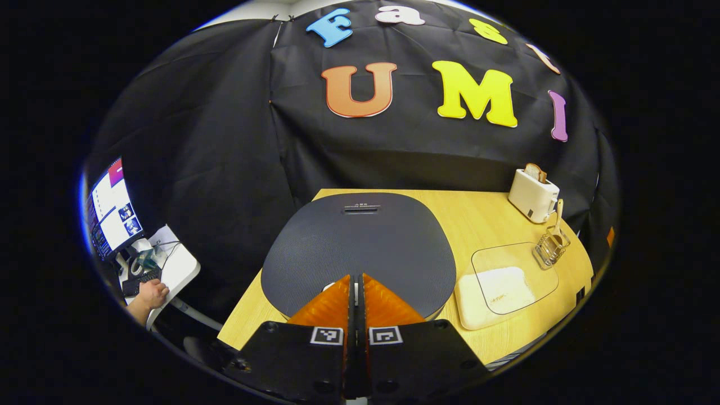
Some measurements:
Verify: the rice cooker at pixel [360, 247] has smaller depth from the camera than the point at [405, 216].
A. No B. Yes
B
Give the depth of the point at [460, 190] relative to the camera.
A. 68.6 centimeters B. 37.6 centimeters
A
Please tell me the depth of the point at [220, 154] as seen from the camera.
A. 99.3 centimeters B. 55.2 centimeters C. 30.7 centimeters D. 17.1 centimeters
B
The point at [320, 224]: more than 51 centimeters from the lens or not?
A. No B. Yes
A
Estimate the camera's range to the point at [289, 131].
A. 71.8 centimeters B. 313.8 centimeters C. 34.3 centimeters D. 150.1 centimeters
A
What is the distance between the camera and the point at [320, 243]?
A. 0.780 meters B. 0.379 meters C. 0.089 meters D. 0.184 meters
D
